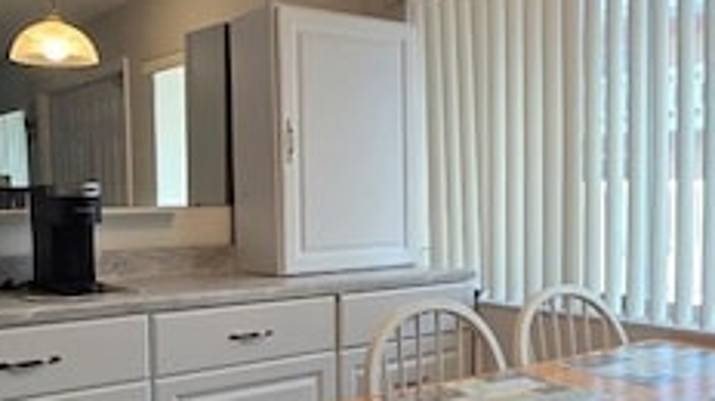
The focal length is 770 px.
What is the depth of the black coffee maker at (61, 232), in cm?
229.1
